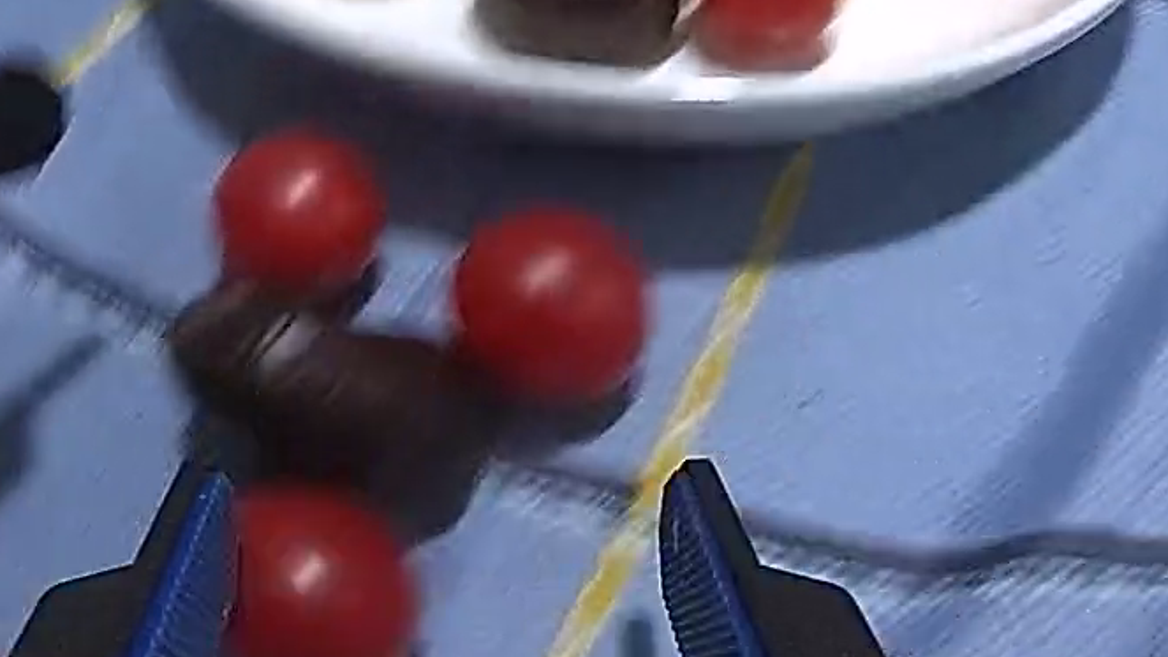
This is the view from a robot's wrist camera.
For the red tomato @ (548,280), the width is 0.028 metres.
